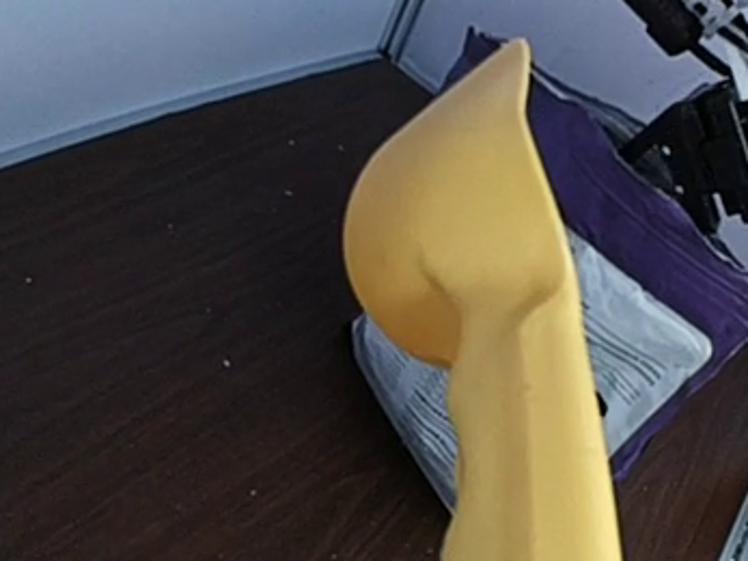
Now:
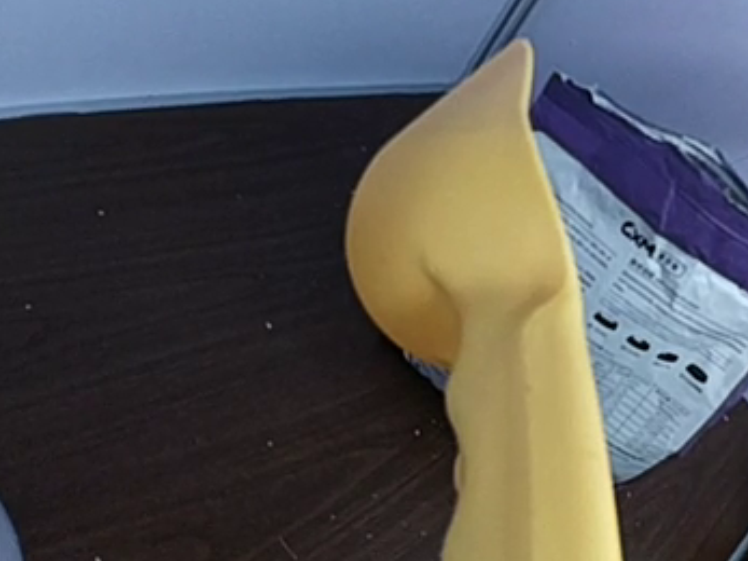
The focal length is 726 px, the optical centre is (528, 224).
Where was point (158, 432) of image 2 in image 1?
[136, 509]
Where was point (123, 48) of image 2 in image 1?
[19, 94]
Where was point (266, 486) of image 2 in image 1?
[259, 540]
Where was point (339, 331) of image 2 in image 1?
[300, 351]
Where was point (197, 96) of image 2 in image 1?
[107, 124]
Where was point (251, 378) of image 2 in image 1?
[219, 426]
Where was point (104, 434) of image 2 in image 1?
[82, 525]
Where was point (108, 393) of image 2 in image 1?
[76, 479]
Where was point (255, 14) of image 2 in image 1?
[150, 25]
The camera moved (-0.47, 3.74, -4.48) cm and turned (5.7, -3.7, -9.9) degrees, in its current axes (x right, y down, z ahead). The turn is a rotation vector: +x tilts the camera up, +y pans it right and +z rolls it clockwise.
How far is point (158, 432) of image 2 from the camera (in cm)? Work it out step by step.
In image 1: (136, 509)
Lens distortion: too large to triangulate
Depth by eye ≈ 44.8 cm
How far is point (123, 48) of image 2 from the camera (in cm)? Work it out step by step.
In image 1: (19, 94)
Lens distortion: too large to triangulate
Depth by eye ≈ 63.5 cm
